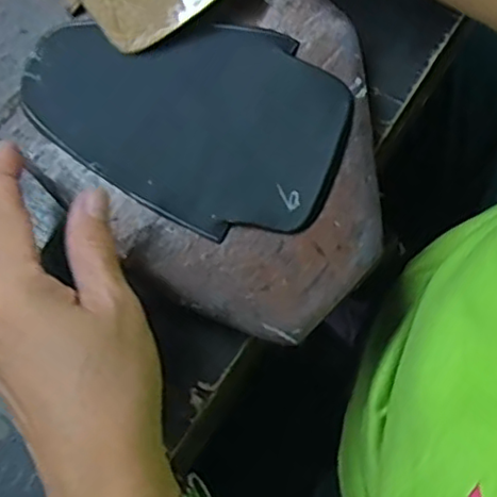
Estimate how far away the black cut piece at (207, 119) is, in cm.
34.7
